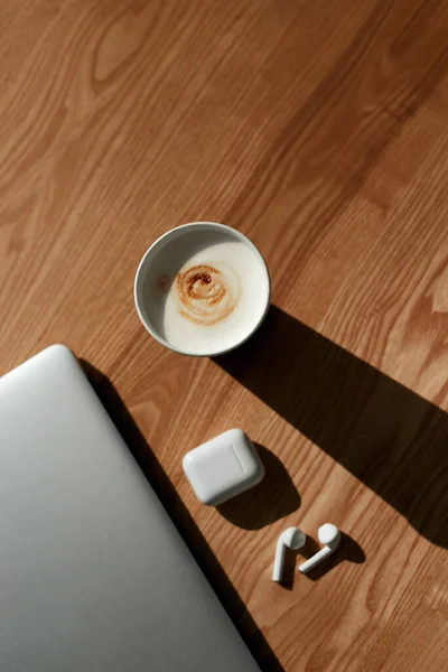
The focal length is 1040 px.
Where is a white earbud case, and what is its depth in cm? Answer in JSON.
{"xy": [223, 467], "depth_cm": 71.9}
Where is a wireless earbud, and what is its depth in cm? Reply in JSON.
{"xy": [282, 544], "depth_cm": 72.6}
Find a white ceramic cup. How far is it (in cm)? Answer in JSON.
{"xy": [158, 269], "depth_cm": 70.4}
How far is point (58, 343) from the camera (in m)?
0.76
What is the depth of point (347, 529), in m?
0.73
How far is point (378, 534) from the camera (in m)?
0.73
